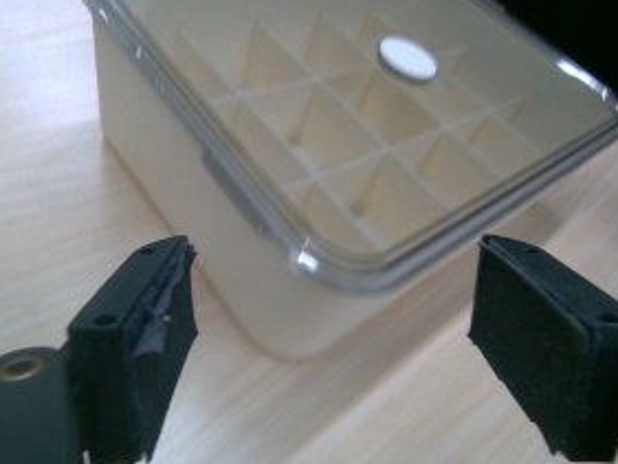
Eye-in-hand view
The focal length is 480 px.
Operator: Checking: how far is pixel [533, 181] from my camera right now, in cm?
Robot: Around 23.5 cm.
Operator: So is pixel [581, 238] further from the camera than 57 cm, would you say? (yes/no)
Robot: No.
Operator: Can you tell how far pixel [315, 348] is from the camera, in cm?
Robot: Around 21.9 cm.
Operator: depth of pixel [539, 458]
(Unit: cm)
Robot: Around 23.6 cm.
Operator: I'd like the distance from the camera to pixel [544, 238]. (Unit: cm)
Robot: Around 35.2 cm.
